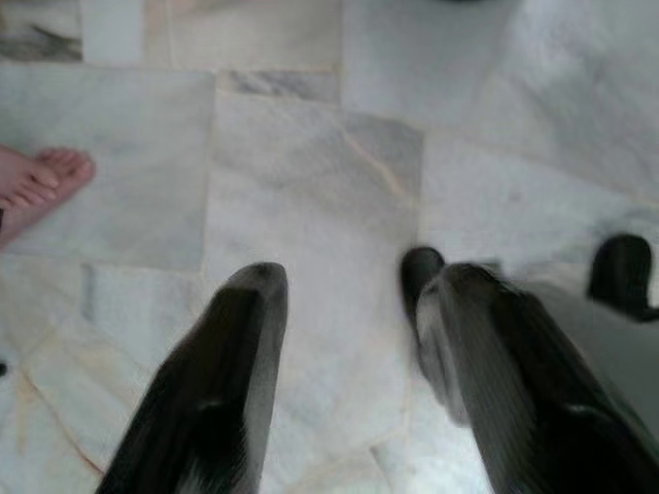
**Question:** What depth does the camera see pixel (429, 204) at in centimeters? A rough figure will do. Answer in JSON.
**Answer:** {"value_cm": 63}

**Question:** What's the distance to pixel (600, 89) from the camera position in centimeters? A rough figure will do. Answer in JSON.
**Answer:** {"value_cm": 60}

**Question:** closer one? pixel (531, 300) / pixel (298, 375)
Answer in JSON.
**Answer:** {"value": "pixel (531, 300)"}

